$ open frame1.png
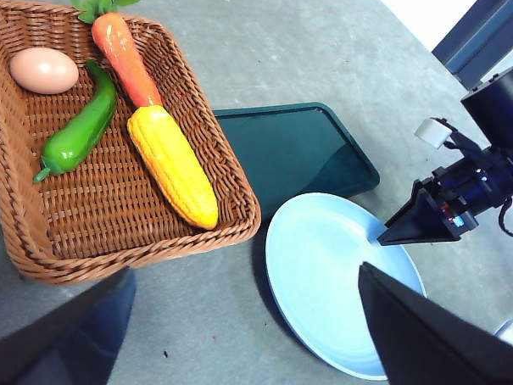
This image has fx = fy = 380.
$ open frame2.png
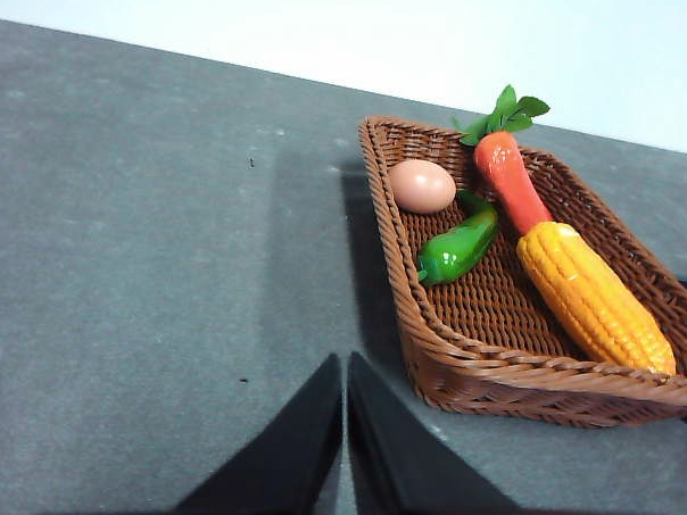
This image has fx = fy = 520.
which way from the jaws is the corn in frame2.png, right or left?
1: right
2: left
1
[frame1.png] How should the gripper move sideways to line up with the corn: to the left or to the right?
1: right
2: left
2
